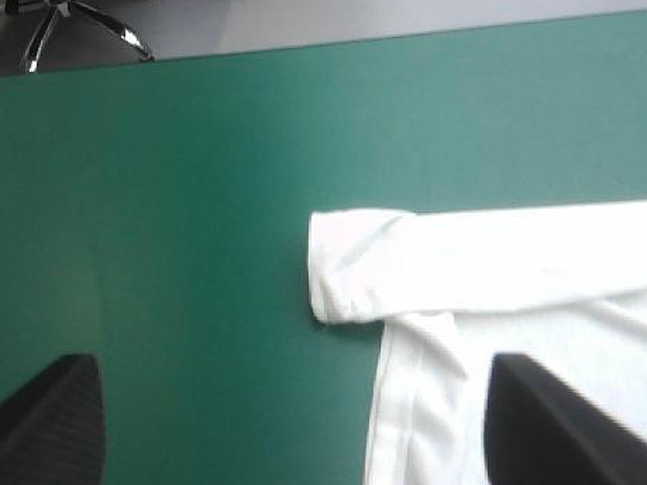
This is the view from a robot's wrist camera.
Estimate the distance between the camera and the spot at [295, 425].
43.4cm

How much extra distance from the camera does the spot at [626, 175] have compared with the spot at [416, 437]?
8.8cm

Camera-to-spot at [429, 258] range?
48.1cm

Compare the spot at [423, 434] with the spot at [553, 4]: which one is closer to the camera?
the spot at [423, 434]

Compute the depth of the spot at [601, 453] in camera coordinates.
8.7cm

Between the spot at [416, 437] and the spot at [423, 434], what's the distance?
0.5cm

